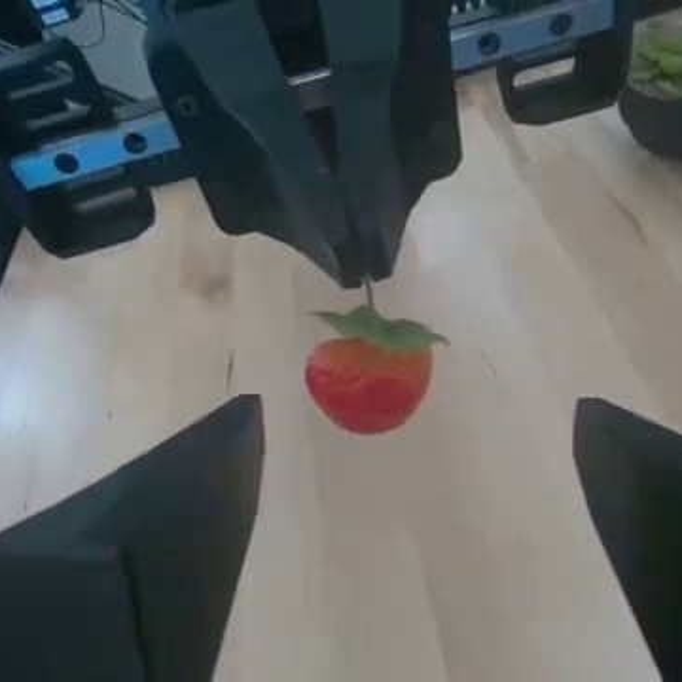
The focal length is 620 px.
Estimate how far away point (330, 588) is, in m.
0.294
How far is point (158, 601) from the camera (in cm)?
7.1
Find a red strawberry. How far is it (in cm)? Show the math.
Location: (370, 366)
Opposite edges: (344, 429), (384, 318)
Size in pixels = sqrt((384 - 344)^2 + (429 - 318)^2) = 118 px
True size ≈ 2.4 cm
Distance = focal length * true size / size in pixels = 620 * 2.4 / 118 = 12.6 cm
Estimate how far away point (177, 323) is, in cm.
45.2
